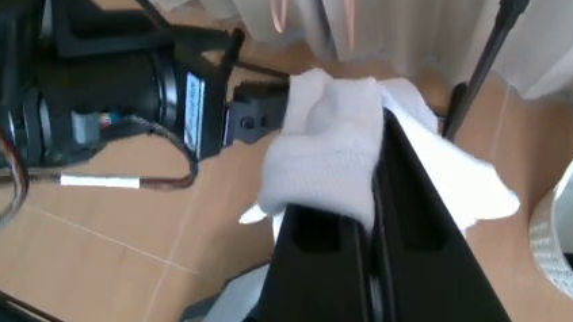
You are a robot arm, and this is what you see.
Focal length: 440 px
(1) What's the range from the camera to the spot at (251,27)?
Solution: 1.366 metres
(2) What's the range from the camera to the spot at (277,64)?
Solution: 1.472 metres
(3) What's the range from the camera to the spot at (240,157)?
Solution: 1.427 metres
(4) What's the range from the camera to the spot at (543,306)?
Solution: 1.146 metres
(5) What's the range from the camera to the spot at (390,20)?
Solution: 1.090 metres
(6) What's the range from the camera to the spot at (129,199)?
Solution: 1.471 metres
